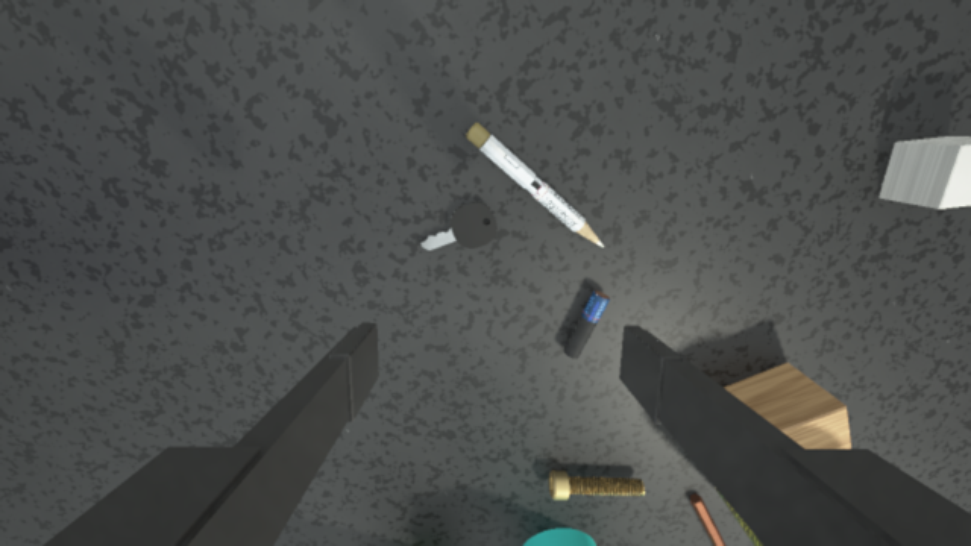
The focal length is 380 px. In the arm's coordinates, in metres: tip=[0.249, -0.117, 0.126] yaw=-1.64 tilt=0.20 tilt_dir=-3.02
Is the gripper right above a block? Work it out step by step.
Block: at (797, 407)
Spot straight below the gripper: (488, 279)
Error right in the picture ≈ 0.187 m
Error up in the picture ≈ -0.070 m
Picture right, in the arm's axes = (cos(yaw), sin(yaw)) = (cos(-1.64), sin(-1.64)) = (-0.069, -0.998)
Picture up, in the arm's axes = (-sin(yaw), cos(yaw)) = (0.998, -0.069)
Move = error right × picture right + error up × picture up = 0.187 × (-0.069, -0.998) + (-0.070) × (0.998, -0.069) = (-0.083, -0.182) m
Goal = tip + move = (0.249, -0.117) + (-0.083, -0.182) = (0.166, -0.299) m
Distance to move = √((-0.083)² + (-0.182)²) = 0.200 m
Lined up (within 0.02 m)? 0.200 ≥ 0.02, so no
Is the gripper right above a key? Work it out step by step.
Key: at (466, 228)
Spot straight below the gripper: (488, 279)
Error right in the picture ≈ -0.013 m
Error up in the picture ≈ 0.032 m
Picture right, in the arm's axes = (cos(yaw), sin(yaw)) = (cos(-1.64), sin(-1.64)) = (-0.069, -0.998)
Picture up, in the arm's axes = (-sin(yaw), cos(yaw)) = (0.998, -0.069)
Move = error right × picture right + error up × picture up = -0.013 × (-0.069, -0.998) + 0.032 × (0.998, -0.069) = (0.033, 0.011) m
Goal = tip + move = (0.249, -0.117) + (0.033, 0.011) = (0.282, -0.106) m
Distance to move = √(0.033² + 0.011²) = 0.035 m
Lined up (within 0.02 m)? 0.035 ≥ 0.02, so no
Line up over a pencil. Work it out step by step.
Pencil: at (530, 181)
Spot straight below the gripper: (488, 279)
Error right in the picture ≈ 0.020 m
Error up in the picture ≈ 0.059 m
Picture right, in the arm's axes = (cos(yaw), sin(yaw)) = (cos(-1.64), sin(-1.64)) = (-0.069, -0.998)
Picture up, in the arm's axes = (-sin(yaw), cos(yaw)) = (0.998, -0.069)
Move = error right × picture right + error up × picture up = 0.020 × (-0.069, -0.998) + 0.059 × (0.998, -0.069) = (0.058, -0.024) m
Goal = tip + move = (0.249, -0.117) + (0.058, -0.024) = (0.307, -0.141) m
Distance to move = √(0.058² + (-0.024)²) = 0.063 m
Lined up before the move (within 0.02 m)? 0.063 ≥ 0.02, so no
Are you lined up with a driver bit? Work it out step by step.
Driver bit: at (706, 520)
Spot straight below the gripper: (488, 279)
Error right in the picture ≈ 0.180 m
Error up in the picture ≈ -0.207 m
Picture right, in the arm's axes = (cos(yaw), sin(yaw)) = (cos(-1.64), sin(-1.64)) = (-0.069, -0.998)
Picture up, in the arm's axes = (-sin(yaw), cos(yaw)) = (0.998, -0.069)
Move = error right × picture right + error up × picture up = 0.180 × (-0.069, -0.998) + (-0.207) × (0.998, -0.069) = (-0.219, -0.165) m
Goal = tip + move = (0.249, -0.117) + (-0.219, -0.165) = (0.030, -0.282) m
Distance to move = √((-0.219)² + (-0.165)²) = 0.274 m
Lined up (within 0.02 m)? 0.274 ≥ 0.02, so no
